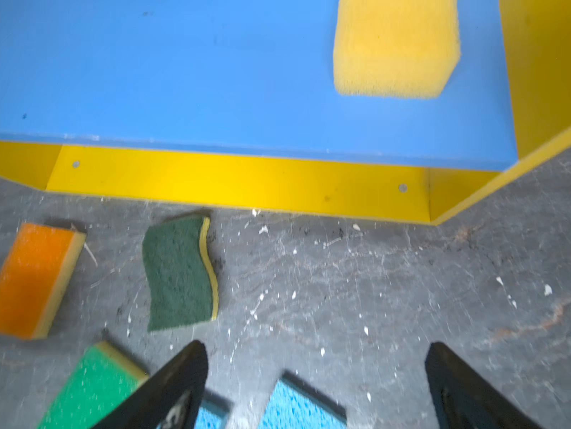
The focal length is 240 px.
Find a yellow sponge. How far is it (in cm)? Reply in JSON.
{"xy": [398, 51], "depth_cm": 13.7}
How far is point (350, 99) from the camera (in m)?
0.161
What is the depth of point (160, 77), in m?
0.175
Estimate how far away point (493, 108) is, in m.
0.151
